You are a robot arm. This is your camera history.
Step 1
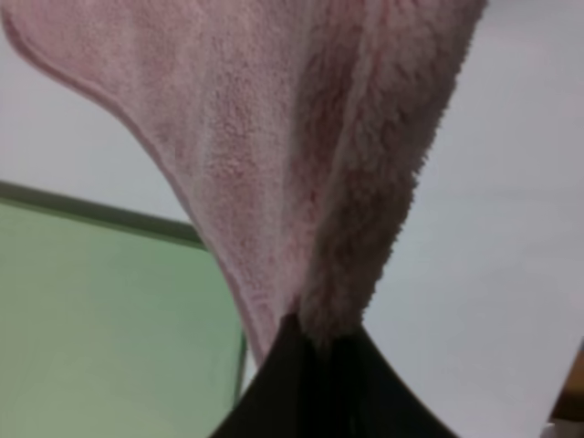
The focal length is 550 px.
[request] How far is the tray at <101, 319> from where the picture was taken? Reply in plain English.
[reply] The distance from the camera to the tray at <101, 319> is 401 millimetres.
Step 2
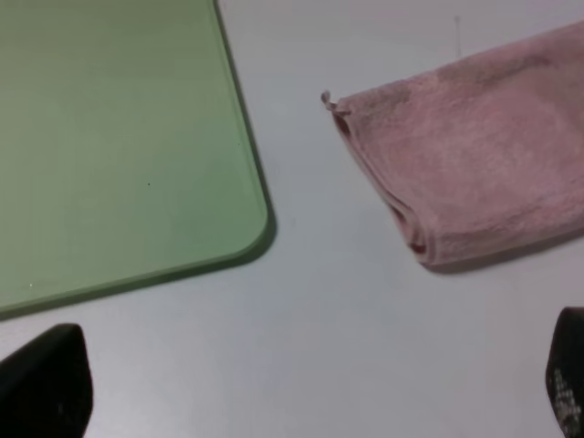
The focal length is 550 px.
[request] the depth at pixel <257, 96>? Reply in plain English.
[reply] In camera coordinates, pixel <257, 96> has a depth of 492 millimetres.
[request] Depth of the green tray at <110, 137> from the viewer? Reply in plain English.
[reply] Along the camera's viewing axis, the green tray at <110, 137> is 469 millimetres out.
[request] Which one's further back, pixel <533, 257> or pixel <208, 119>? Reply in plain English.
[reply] Between pixel <533, 257> and pixel <208, 119>, the one lying at greater depth is pixel <208, 119>.
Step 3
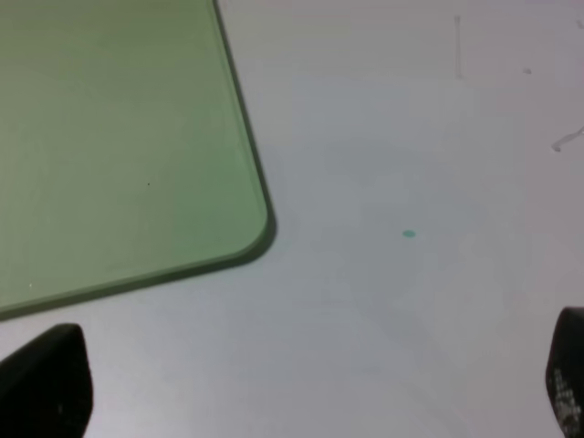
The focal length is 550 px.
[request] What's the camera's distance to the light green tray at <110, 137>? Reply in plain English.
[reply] The picture puts the light green tray at <110, 137> at a depth of 468 millimetres.
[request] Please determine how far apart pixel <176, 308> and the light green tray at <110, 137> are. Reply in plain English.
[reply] As the crow flies, pixel <176, 308> to the light green tray at <110, 137> is 171 millimetres.
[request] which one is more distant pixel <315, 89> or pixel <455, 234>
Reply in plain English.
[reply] Depth comparison of pixel <315, 89> and pixel <455, 234>: the farther is pixel <315, 89>.
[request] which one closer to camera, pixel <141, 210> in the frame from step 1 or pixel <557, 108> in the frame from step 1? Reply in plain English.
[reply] Between pixel <141, 210> in the frame from step 1 and pixel <557, 108> in the frame from step 1, the one that comes first in depth is pixel <557, 108> in the frame from step 1.
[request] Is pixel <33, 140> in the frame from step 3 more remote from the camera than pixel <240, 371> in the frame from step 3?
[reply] Yes.
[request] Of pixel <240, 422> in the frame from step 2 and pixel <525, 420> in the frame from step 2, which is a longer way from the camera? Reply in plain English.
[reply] Measured from the camera, the farther of pixel <240, 422> in the frame from step 2 and pixel <525, 420> in the frame from step 2 is pixel <240, 422> in the frame from step 2.
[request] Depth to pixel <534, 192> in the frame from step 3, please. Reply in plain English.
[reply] Pixel <534, 192> in the frame from step 3 lies at roughly 424 millimetres from the camera.
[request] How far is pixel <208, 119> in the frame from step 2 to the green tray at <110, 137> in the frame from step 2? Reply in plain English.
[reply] The real-world distance between pixel <208, 119> in the frame from step 2 and the green tray at <110, 137> in the frame from step 2 is approximately 83 millimetres.
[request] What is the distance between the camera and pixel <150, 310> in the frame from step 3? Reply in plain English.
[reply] Looking through the camera, pixel <150, 310> in the frame from step 3 is about 386 millimetres away.
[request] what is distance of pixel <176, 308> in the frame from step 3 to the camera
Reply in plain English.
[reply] From the lens, pixel <176, 308> in the frame from step 3 is about 386 millimetres away.
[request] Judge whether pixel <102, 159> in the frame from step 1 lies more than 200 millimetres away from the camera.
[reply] Yes.
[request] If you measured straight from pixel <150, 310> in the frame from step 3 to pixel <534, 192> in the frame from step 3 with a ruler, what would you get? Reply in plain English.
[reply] From pixel <150, 310> in the frame from step 3 to pixel <534, 192> in the frame from step 3 it is 297 millimetres.
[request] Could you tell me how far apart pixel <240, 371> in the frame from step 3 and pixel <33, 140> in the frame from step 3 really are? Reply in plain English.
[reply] The straight-line distance between pixel <240, 371> in the frame from step 3 and pixel <33, 140> in the frame from step 3 is 270 millimetres.
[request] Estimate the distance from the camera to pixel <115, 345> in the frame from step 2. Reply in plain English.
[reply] Relative to the camera, pixel <115, 345> in the frame from step 2 sits at a depth of 108 millimetres.
